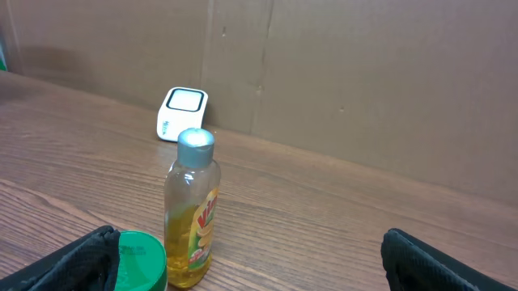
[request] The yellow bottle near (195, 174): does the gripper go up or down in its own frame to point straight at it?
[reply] The gripper should go down.
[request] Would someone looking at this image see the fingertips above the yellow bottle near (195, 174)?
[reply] No.
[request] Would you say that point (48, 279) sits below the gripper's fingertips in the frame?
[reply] Yes.
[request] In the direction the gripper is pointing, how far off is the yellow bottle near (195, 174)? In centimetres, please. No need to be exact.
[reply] 12 cm ahead.
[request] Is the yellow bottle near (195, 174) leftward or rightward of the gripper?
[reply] Left.
